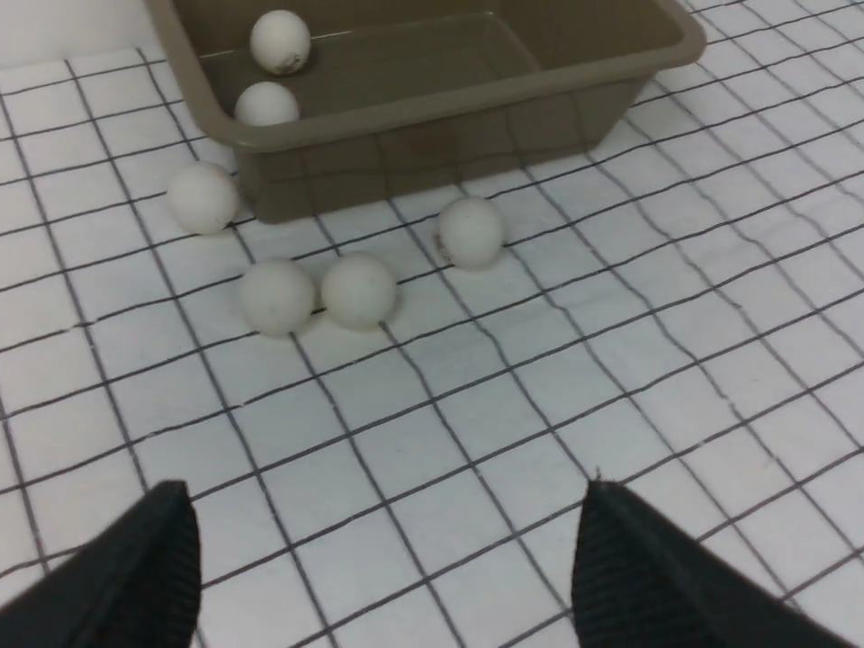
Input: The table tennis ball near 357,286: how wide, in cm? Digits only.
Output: 3.9
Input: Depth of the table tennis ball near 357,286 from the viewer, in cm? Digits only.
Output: 41.9
